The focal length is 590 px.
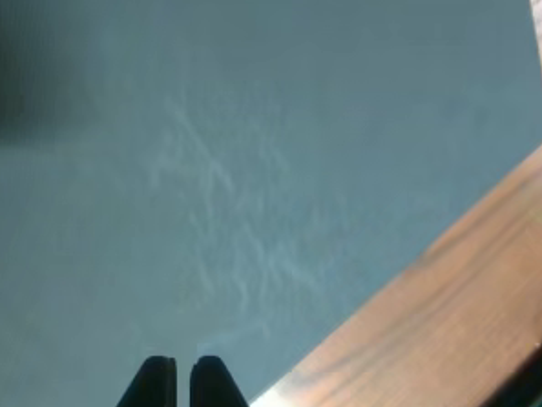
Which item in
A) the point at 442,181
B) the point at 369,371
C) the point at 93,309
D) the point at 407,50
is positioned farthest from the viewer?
the point at 369,371

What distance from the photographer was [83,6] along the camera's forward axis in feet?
0.37

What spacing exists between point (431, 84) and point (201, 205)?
0.255 feet

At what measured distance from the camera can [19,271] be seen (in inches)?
4.97

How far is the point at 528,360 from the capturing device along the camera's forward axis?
443 mm

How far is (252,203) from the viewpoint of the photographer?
0.16 m

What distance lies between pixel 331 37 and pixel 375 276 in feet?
0.26

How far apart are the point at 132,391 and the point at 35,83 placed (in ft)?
0.22

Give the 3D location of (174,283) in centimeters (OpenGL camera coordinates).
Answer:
(-2.5, -2.1, -15.2)

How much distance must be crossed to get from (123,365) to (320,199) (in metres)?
0.07

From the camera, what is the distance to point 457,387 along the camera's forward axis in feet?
1.33

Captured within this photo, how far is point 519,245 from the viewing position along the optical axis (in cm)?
38.6

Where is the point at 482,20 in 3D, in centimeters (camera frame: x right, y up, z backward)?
(6.0, 5.3, -17.9)

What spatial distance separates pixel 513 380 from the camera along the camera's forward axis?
44.4cm

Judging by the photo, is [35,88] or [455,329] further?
[455,329]

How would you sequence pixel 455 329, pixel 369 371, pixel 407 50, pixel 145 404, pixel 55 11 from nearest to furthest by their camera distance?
pixel 145 404 → pixel 55 11 → pixel 407 50 → pixel 369 371 → pixel 455 329

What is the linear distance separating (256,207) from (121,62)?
5.4 cm

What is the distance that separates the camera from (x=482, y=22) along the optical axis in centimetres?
17.9

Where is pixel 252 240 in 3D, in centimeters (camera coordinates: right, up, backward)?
(-0.6, -1.0, -16.1)

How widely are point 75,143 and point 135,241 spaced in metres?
0.03

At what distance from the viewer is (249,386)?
0.18 meters

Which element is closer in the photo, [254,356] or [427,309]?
[254,356]

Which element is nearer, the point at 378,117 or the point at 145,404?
the point at 145,404
